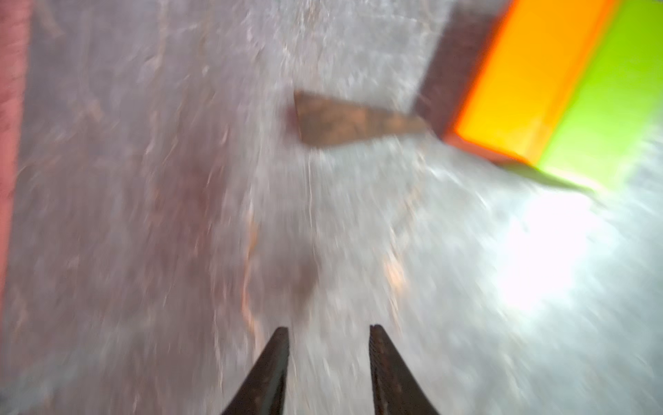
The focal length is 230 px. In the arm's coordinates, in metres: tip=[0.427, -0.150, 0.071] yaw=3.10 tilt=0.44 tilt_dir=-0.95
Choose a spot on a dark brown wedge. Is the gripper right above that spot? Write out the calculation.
Dark brown wedge: at (335, 121)
Where the gripper would land: (354, 277)
Gap right in the picture ≈ -0.004 m
Gap up in the picture ≈ 0.085 m
Picture right, in the arm's axes = (cos(yaw), sin(yaw)) = (cos(3.10), sin(3.10)) = (-0.999, 0.042)
Picture up, in the arm's axes = (-sin(yaw), cos(yaw)) = (-0.042, -0.999)
Move = gap right × picture right + gap up × picture up = -0.004 × (-0.999, 0.042) + 0.085 × (-0.042, -0.999) = (0.000, -0.085) m
Goal = tip + move = (0.427, -0.150) + (0.000, -0.085) = (0.427, -0.235) m
Distance to move = √(0.000² + (-0.085)²) = 0.085 m
Lined up (within 0.02 m)? 0.085 ≥ 0.02, so no
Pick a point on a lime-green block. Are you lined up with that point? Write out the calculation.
Lime-green block: at (595, 126)
Where the gripper would land: (354, 277)
Gap right in the picture ≈ 0.097 m
Gap up in the picture ≈ 0.078 m
Picture right, in the arm's axes = (cos(yaw), sin(yaw)) = (cos(3.10), sin(3.10)) = (-0.999, 0.042)
Picture up, in the arm's axes = (-sin(yaw), cos(yaw)) = (-0.042, -0.999)
Move = gap right × picture right + gap up × picture up = 0.097 × (-0.999, 0.042) + 0.078 × (-0.042, -0.999) = (-0.100, -0.074) m
Goal = tip + move = (0.427, -0.150) + (-0.100, -0.074) = (0.327, -0.224) m
Distance to move = √((-0.100)² + (-0.074)²) = 0.124 m
Lined up (within 0.02 m)? 0.124 ≥ 0.02, so no
